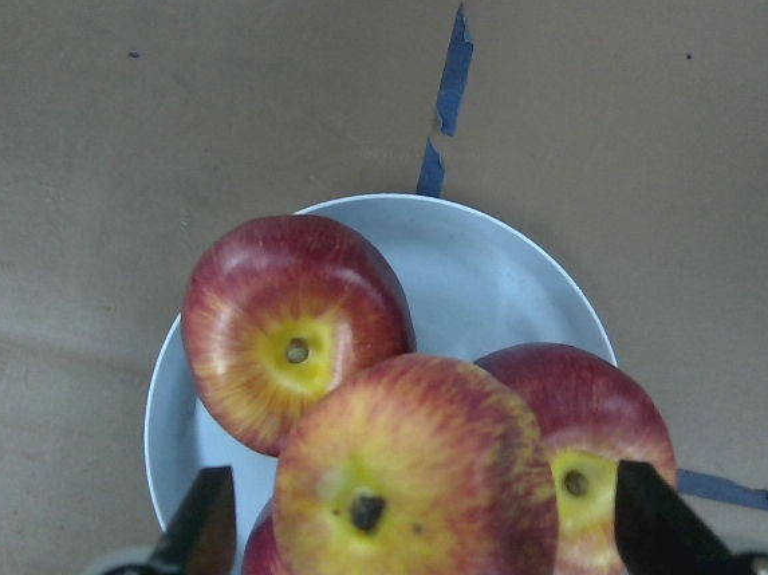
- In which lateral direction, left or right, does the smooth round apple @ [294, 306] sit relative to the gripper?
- left
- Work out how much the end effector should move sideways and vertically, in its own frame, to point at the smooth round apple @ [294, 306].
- It's 36 mm to the left and 41 mm up.
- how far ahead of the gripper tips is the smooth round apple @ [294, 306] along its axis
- About 24 mm, forward only.
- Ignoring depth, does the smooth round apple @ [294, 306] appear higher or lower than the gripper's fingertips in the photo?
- The smooth round apple @ [294, 306] is higher in the photo.
